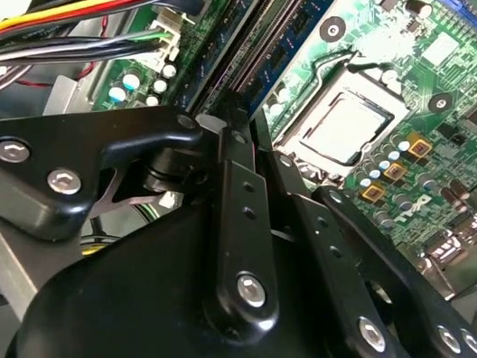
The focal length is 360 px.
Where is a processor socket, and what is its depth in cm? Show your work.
Location: (355, 111)
Opposite edges: (309, 164), (381, 83)
Apparent size = √((381 - 309)² + (164 - 83)²) = 108 px
Real size ≈ 5.5 cm
Distance = focal length · real size / apparent size = 360 · 5.5 / 108 = 18.3 cm
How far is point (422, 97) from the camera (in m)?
0.183
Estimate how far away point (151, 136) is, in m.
0.104
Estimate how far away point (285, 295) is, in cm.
7.8
